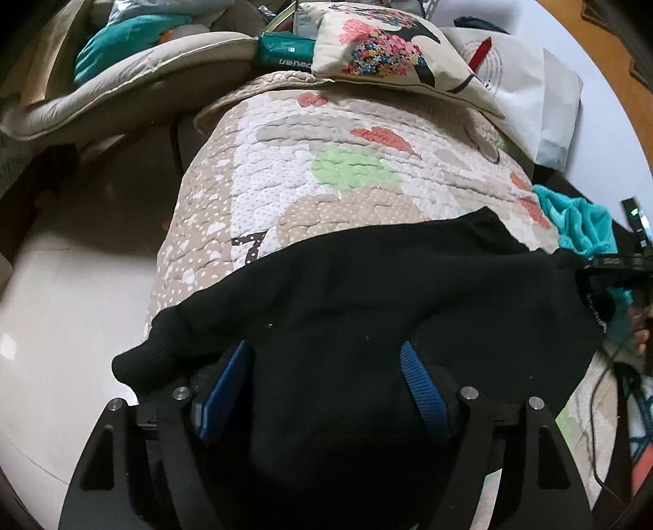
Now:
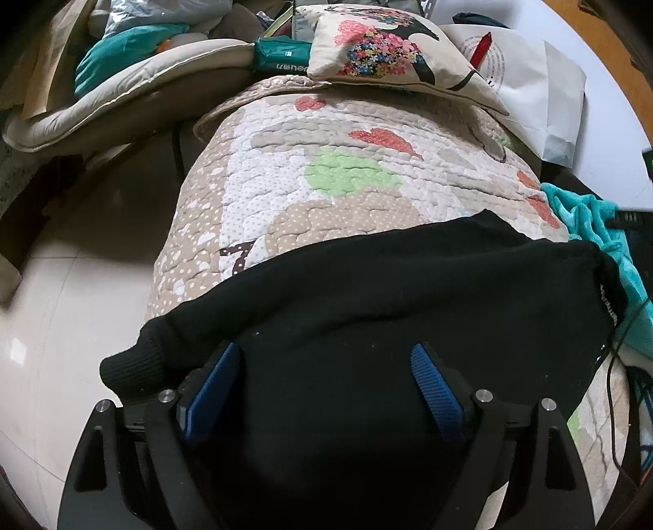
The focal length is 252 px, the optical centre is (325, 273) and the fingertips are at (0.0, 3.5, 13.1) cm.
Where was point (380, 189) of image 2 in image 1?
[383, 186]
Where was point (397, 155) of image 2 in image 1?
[397, 154]
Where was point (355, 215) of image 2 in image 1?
[361, 210]
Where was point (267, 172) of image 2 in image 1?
[275, 165]
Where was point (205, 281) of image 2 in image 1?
[216, 270]
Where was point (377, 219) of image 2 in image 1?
[382, 214]
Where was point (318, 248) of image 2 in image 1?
[327, 239]
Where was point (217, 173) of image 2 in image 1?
[223, 165]
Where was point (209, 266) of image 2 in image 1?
[220, 255]
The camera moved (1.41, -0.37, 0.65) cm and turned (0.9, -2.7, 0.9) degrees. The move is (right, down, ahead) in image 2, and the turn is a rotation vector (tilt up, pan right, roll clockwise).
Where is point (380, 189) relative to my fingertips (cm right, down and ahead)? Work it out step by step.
Match in image 1: (383, 186)
Lens distortion: small
Without the rotation = (383, 186) rotated by (-0.9, 2.7, -0.9) degrees = (394, 188)
Parallax in x = 394 - 380 = 14 px
Pixels from centre = 394 - 325 = 69 px
Depth = (focal length * move right - pixels from centre * move ahead) / parallax = (252 * 1.41 - 69 * 0.65) / 14 = (355.32 - 44.85) / 14 = 310.47 / 14 = 22.2 cm
Right of the camera ~ 5.1 cm
Down from the camera ~ -7.9 cm
From the fingertips = (right, down, depth) - fingertips = (5.1, -7.9, 22.2) - (0.0, 3.5, 13.1) = (5.1, -11.4, 9.1) cm
Would the fingertips close on that exact spot? no
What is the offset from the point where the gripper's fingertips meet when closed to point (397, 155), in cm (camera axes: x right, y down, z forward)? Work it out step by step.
Match in image 1: (397, 154)
Lens distortion: significant, but it mostly cancels in the depth
Without the rotation = (397, 154) rotated by (-0.9, 2.7, -0.9) degrees = (408, 156)
Parallax in x = 408 - 397 = 11 px
Pixels from centre = 408 - 325 = 83 px
Depth = (focal length * move right - pixels from centre * move ahead) / parallax = (252 * 1.41 - 83 * 0.65) / 11 = (355.32 - 53.95) / 11 = 301.37 / 11 = 27.4 cm
Right of the camera ~ 8.8 cm
Down from the camera ~ -14.5 cm
From the fingertips = (right, down, depth) - fingertips = (8.8, -14.5, 27.4) - (0.0, 3.5, 13.1) = (8.8, -18.0, 14.3) cm
Would the fingertips close on that exact spot? no
